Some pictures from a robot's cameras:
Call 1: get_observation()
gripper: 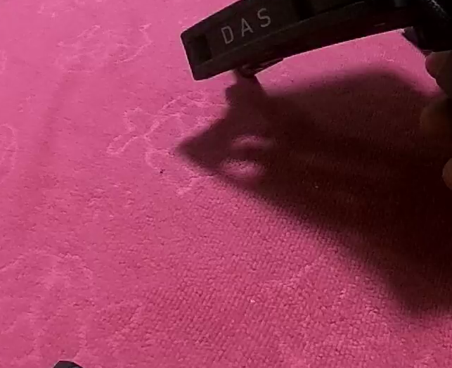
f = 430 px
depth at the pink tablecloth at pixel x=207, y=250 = 5.5 in
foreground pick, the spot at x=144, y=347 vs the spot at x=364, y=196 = the spot at x=144, y=347
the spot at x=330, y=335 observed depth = 4.5 in
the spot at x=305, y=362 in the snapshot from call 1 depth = 4.3 in
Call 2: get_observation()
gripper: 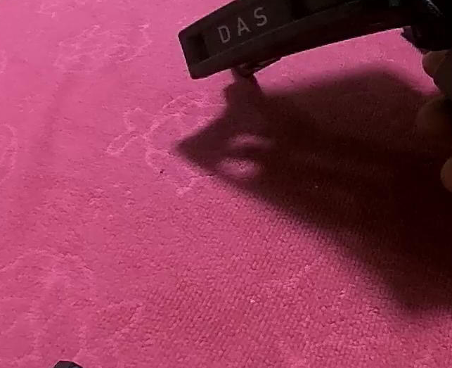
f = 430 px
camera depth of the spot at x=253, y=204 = 6.0 in
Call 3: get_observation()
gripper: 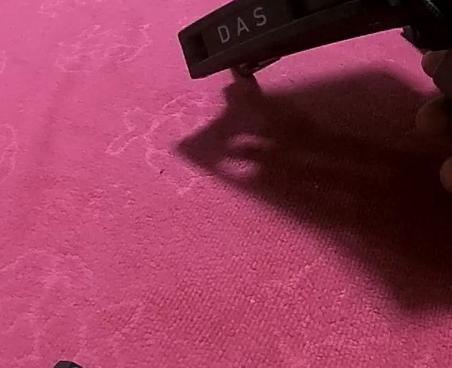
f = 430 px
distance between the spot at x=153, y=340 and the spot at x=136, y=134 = 3.8 in
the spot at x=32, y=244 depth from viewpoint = 5.8 in
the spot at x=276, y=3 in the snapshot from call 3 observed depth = 4.6 in
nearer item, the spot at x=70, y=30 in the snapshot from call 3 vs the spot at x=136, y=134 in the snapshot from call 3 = the spot at x=136, y=134 in the snapshot from call 3
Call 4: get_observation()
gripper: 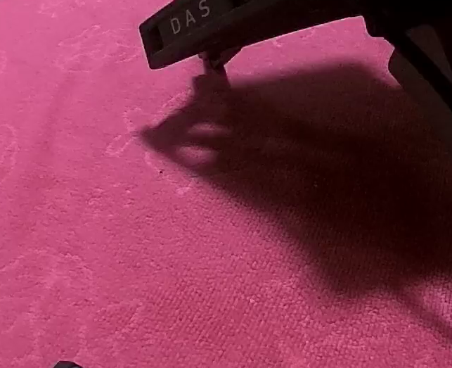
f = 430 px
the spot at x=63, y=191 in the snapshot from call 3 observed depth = 6.5 in
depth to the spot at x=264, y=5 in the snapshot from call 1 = 4.8 in
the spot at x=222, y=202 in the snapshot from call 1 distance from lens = 6.1 in
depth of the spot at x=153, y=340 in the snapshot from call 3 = 4.7 in
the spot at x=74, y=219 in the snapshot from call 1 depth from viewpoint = 6.1 in
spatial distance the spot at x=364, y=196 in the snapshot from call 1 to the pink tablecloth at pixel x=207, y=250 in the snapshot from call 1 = 2.3 in
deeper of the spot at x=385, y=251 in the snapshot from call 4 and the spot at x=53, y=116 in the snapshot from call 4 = the spot at x=53, y=116 in the snapshot from call 4
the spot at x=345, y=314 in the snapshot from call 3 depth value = 4.7 in
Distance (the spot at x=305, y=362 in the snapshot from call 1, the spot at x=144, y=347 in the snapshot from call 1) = 1.8 in
